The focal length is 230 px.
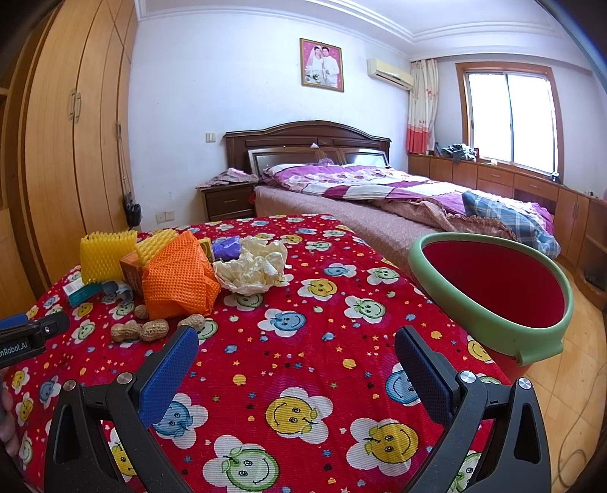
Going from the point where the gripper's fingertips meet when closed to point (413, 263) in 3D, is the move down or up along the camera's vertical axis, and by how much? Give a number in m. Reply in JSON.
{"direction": "up", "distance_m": 0.032}

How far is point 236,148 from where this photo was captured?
6.383 feet

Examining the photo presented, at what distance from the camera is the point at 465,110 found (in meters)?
2.19

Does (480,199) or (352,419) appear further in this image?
(480,199)

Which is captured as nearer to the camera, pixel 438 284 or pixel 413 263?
pixel 438 284

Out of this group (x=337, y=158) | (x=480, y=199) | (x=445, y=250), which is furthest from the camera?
(x=337, y=158)

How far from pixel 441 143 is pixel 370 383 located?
378.2 cm

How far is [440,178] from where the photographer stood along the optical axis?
2.63 meters

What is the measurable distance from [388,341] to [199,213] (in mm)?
2162

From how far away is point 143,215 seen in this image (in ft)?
5.80

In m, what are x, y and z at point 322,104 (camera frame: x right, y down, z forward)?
(0.262, -1.709, 2.177)

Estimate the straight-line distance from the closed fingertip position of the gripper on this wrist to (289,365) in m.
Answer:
0.04

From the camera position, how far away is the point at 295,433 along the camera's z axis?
0.328 feet

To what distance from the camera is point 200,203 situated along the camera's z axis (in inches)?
78.39

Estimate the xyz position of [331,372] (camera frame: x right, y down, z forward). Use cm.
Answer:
(2.1, 7.3, 13.9)

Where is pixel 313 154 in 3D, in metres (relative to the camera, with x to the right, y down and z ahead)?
(0.149, -1.071, 2.223)

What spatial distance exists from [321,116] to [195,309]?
2.62 m

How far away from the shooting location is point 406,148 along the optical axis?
2934 mm

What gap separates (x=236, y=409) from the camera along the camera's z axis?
0.12 meters

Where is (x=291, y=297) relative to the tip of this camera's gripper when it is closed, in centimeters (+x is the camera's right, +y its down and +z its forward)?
(-0.7, 0.0, 9.3)

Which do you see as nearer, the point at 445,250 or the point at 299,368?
the point at 299,368

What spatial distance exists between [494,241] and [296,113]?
2365 mm

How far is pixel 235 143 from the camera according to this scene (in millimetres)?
1924

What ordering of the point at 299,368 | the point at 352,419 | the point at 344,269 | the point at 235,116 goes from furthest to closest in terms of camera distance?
the point at 235,116 → the point at 344,269 → the point at 299,368 → the point at 352,419

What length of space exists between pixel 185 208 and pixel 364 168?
1776mm

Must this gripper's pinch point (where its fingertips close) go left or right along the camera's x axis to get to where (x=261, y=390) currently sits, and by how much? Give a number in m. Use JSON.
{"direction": "left", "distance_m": 0.024}

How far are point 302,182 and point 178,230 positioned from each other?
1.25 m
